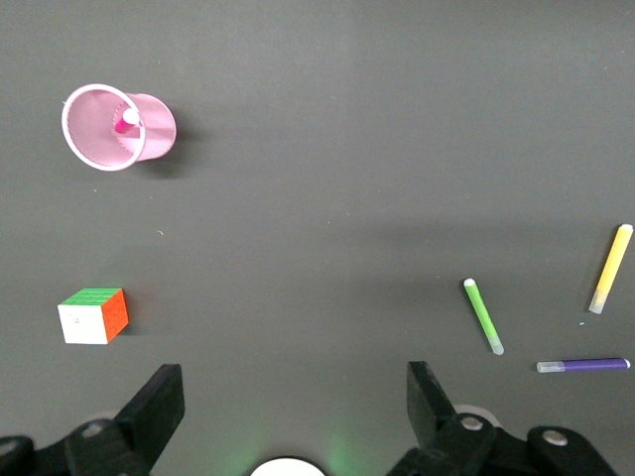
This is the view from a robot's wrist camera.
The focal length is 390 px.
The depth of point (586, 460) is 8.9 cm.
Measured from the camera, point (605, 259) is 53.4 cm away.
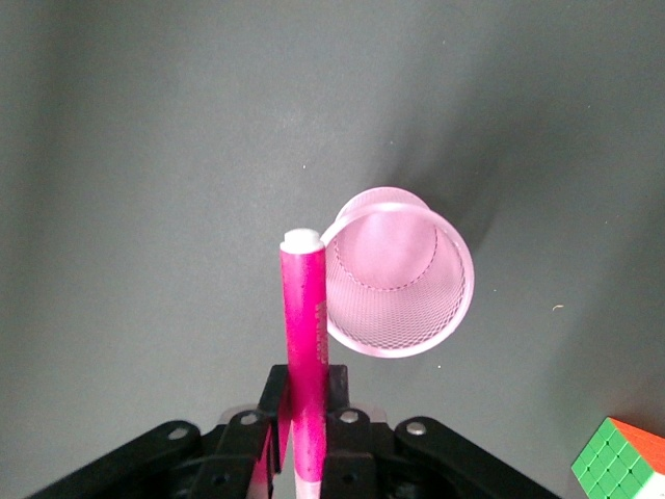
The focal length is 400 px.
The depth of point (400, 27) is 26.7 cm.
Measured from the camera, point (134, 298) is 34.1 cm away.
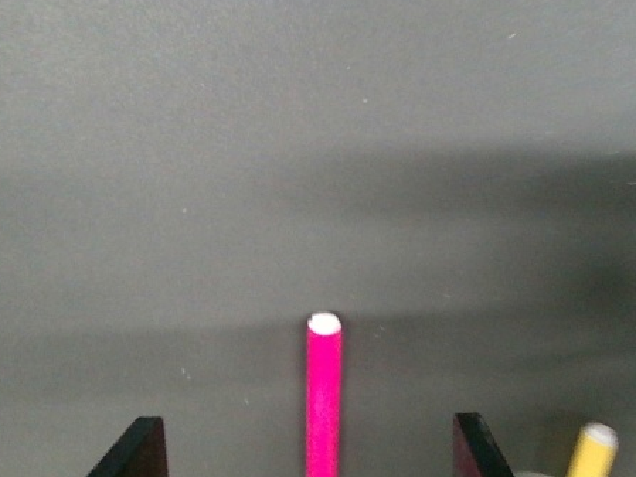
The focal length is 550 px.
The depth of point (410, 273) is 26.1 cm.
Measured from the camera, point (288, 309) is 26.6 cm away.
